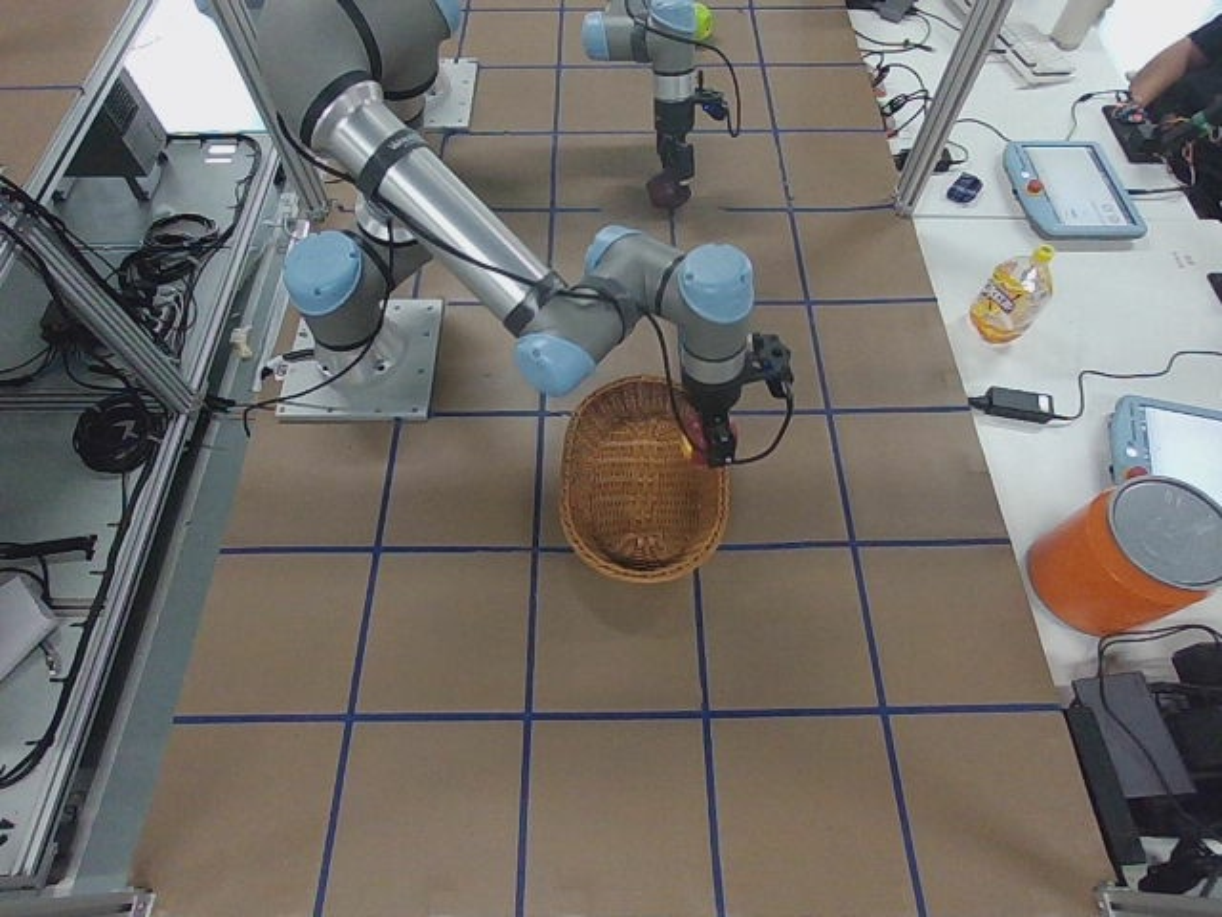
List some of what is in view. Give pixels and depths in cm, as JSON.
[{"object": "black power adapter", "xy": [1032, 405], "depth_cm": 124.8}, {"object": "aluminium frame post", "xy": [938, 140], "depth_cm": 126.2}, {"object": "dark blue checkered pouch", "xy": [965, 188], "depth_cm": 152.2}, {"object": "orange drink bottle", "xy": [1016, 291], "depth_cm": 124.6}, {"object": "orange round container", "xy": [1135, 554], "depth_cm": 91.5}]
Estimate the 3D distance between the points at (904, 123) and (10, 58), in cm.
208.0
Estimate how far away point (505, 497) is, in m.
1.105
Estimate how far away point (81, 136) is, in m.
1.539
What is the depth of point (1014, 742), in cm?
92.2
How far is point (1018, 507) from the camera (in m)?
1.172
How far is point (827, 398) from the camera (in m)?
1.191
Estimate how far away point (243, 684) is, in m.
0.966
